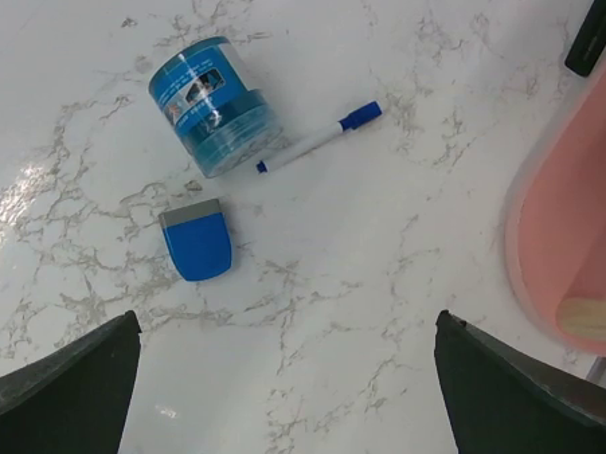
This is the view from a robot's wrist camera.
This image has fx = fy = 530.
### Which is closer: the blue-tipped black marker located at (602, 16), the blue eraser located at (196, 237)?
the blue eraser

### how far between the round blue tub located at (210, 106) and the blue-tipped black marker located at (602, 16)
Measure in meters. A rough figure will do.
approx. 0.35 meters

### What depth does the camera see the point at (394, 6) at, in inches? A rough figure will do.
approx. 17 inches

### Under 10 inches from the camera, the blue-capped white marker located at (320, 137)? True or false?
false

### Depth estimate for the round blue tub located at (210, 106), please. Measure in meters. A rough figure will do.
approx. 0.33 meters

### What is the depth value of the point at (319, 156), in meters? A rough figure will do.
approx. 0.41 meters

